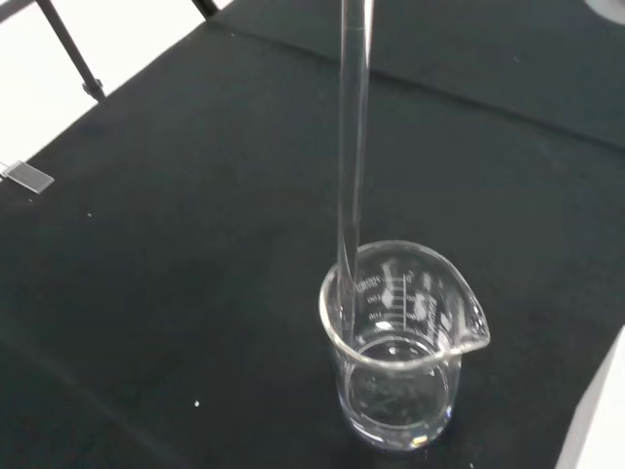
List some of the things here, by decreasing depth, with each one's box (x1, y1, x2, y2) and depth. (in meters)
1. black metal stand: [37, 0, 105, 103]; 1.147 m
2. clear glass beaker: [319, 241, 490, 450]; 0.344 m

